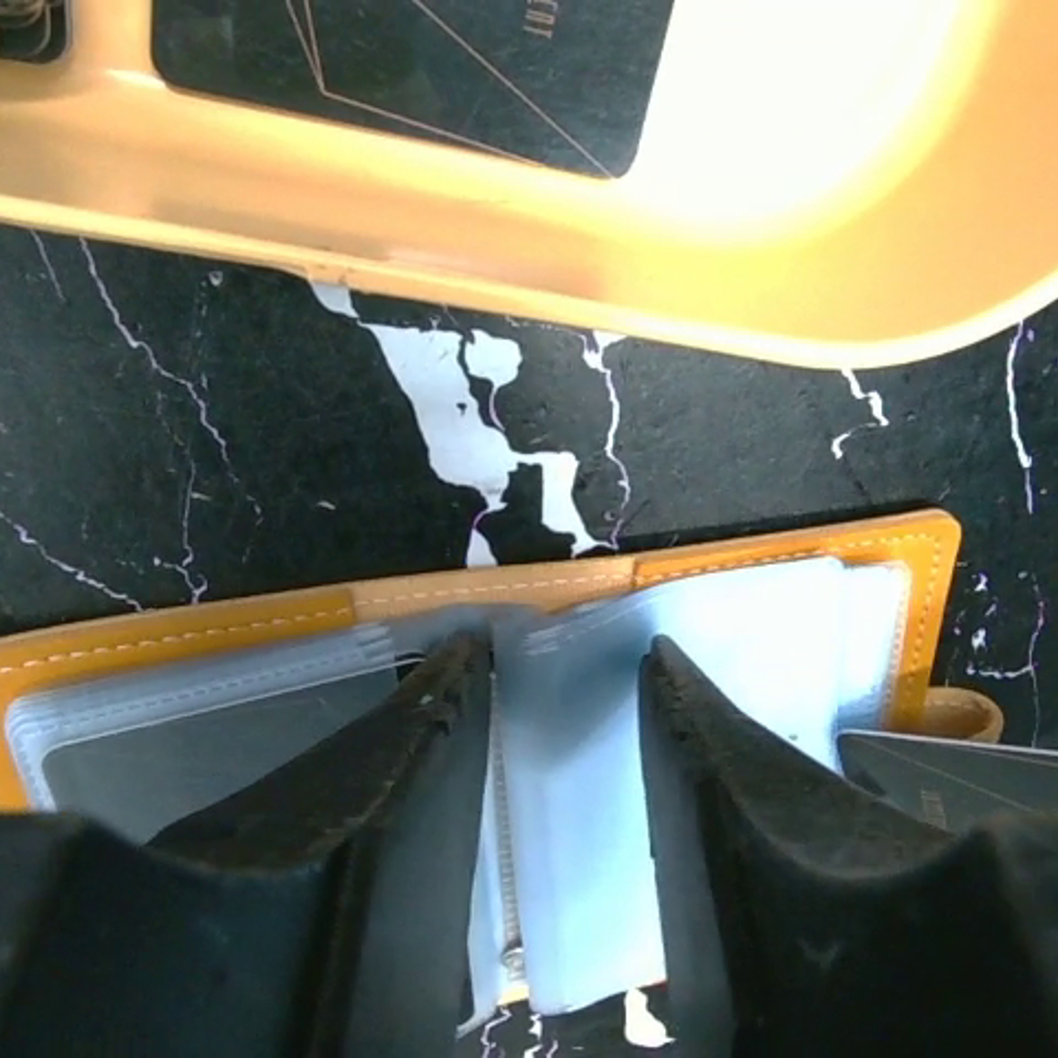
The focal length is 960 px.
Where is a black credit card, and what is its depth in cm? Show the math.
Location: (516, 78)
Endpoints: (188, 88), (651, 88)
Size in the image = 651 - 188 = 463 px
Actual size ≈ 5.1 cm
Depth = focal length · actual size / size in the image = 960 · 5.1 / 463 = 10.6 cm
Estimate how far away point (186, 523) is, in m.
0.129
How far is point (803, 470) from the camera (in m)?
0.151
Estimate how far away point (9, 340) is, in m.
0.112
